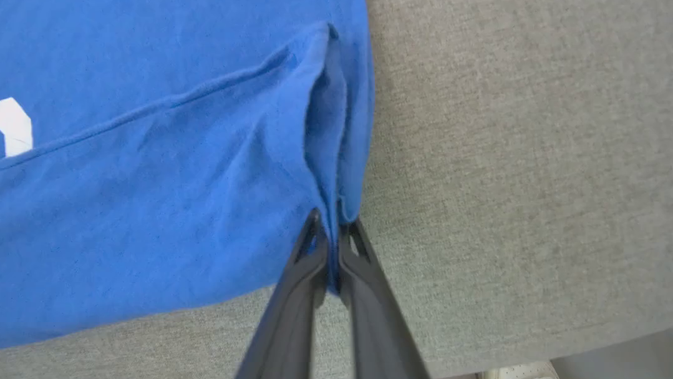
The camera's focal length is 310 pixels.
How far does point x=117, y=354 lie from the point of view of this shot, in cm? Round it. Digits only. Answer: 15
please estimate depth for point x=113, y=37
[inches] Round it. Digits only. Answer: 6
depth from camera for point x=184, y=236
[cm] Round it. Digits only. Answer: 14
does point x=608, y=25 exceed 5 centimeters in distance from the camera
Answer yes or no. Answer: Yes
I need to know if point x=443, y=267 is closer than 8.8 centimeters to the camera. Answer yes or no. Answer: No
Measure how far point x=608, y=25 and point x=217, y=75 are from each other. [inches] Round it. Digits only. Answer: 7
